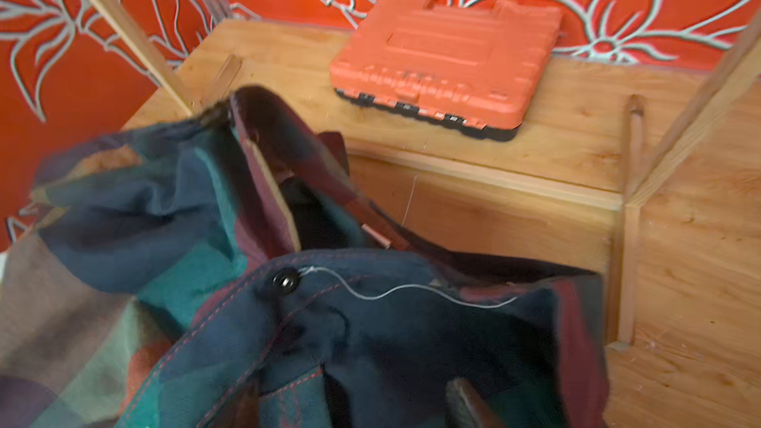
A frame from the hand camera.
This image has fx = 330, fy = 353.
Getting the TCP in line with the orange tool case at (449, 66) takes 11 cm right and 5 cm up.
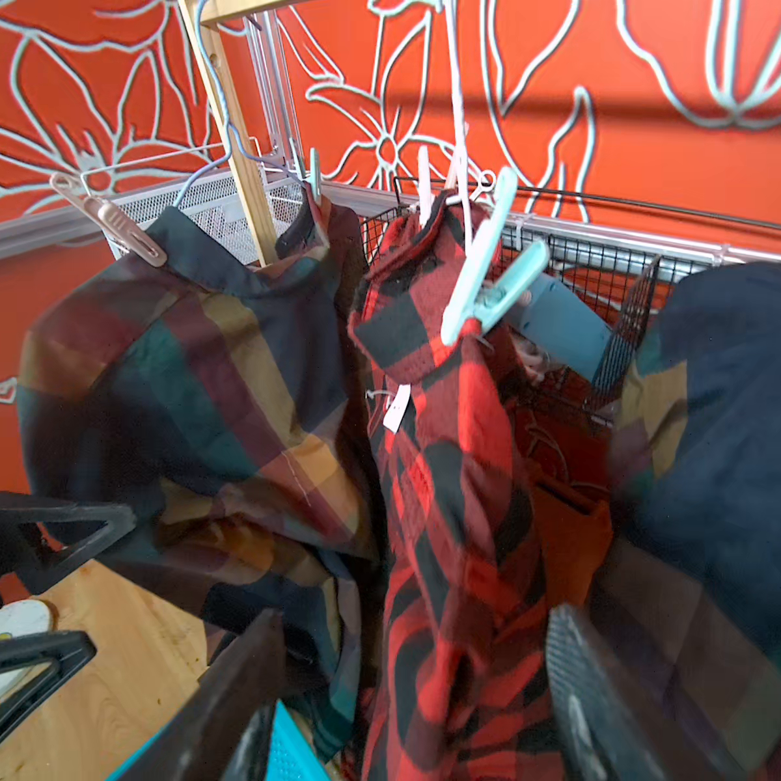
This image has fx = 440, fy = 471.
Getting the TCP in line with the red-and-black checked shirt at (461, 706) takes 1 cm right and 8 cm down.
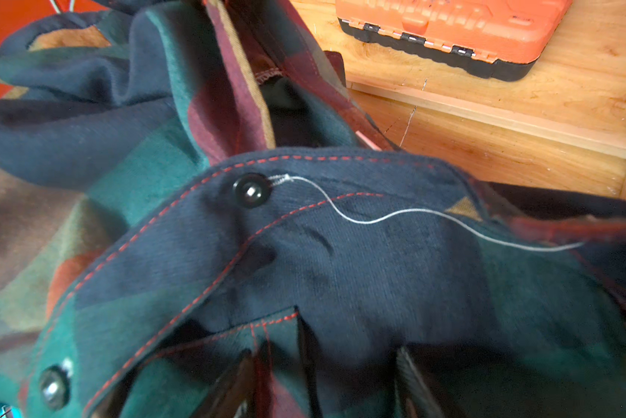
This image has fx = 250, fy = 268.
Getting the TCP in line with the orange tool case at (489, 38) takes 17 cm right and 13 cm up.
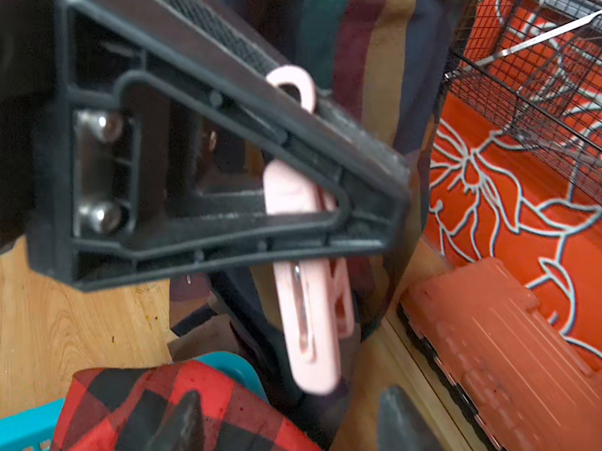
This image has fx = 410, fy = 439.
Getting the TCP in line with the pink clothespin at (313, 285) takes 0 cm right and 2 cm up.
